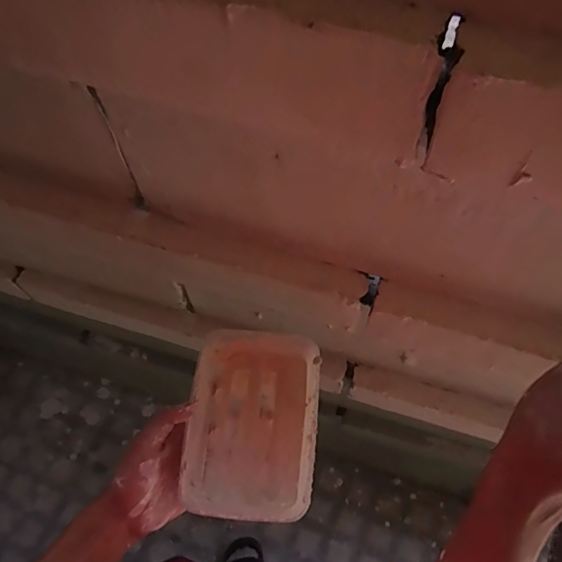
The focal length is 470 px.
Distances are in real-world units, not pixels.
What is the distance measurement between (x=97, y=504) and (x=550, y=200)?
414 millimetres

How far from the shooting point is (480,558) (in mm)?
243

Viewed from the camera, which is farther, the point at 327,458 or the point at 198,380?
the point at 327,458

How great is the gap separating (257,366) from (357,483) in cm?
113.0

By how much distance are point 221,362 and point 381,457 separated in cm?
113.3

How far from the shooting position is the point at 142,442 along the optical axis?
388 millimetres

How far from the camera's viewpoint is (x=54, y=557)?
0.364 m

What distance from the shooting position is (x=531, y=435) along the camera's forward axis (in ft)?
0.727

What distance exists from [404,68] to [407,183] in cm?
12.9

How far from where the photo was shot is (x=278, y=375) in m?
0.464

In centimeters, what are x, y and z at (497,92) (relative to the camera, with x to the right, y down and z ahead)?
(11.6, -9.9, 26.2)

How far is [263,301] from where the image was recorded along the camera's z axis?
0.595m

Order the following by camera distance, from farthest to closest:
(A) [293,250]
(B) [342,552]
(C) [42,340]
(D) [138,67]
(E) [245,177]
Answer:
(C) [42,340] → (B) [342,552] → (A) [293,250] → (E) [245,177] → (D) [138,67]

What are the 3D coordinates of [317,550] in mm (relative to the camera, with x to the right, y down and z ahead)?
(113, 826, 1338)

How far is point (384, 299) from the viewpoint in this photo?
0.534 metres

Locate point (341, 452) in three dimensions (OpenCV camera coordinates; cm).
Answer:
(19.8, 56.2, 146.4)

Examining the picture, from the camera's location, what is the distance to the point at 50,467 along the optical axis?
1409mm

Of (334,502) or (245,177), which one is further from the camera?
(334,502)

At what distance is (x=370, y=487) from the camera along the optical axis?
1398 millimetres

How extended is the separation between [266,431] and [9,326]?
1247mm

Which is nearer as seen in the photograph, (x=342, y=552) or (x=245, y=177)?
(x=245, y=177)

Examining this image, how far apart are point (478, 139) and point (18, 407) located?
1607mm

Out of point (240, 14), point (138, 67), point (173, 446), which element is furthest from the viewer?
point (173, 446)
